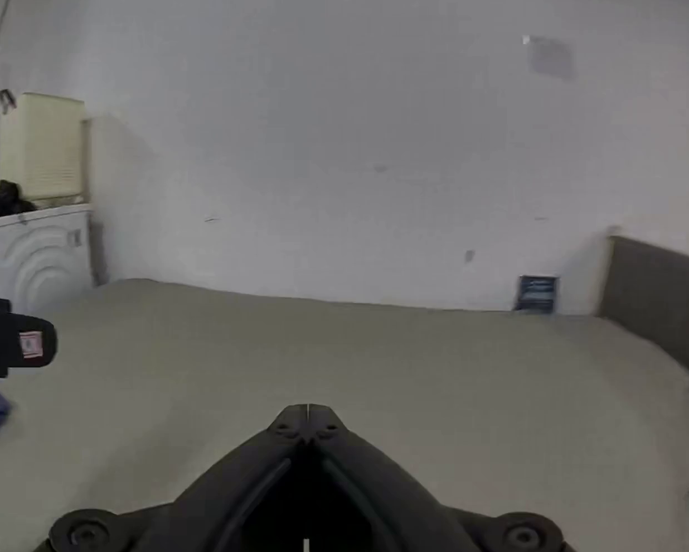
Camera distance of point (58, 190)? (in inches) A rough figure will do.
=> Roughly 39 inches from the viewpoint.
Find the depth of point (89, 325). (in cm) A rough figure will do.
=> The depth is 72 centimetres.
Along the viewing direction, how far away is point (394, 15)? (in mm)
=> The depth is 912 millimetres.
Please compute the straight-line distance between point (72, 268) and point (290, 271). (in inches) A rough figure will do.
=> I'd say 39 inches.
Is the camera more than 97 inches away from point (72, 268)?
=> nope
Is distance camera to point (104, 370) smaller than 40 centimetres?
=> nope
